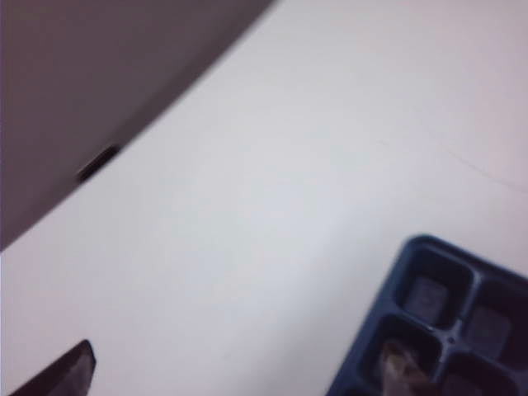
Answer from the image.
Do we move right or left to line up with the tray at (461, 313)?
right

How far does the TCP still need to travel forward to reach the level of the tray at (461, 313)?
roughly 5.6 cm

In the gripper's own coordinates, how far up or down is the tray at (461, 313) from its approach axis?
4.5 cm down

